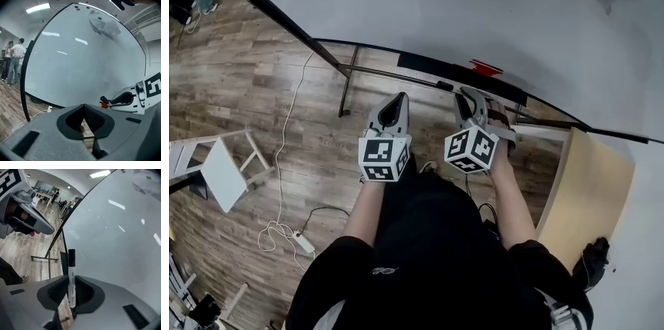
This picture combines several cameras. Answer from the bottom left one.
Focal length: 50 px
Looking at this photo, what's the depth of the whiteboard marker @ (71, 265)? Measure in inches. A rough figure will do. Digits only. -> 4
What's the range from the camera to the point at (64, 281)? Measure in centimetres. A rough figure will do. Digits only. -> 9
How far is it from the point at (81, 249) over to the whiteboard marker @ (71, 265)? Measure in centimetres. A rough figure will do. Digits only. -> 14
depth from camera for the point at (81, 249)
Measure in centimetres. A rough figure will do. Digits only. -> 24
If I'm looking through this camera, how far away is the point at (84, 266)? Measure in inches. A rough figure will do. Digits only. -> 8
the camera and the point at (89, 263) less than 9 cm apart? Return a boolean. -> false
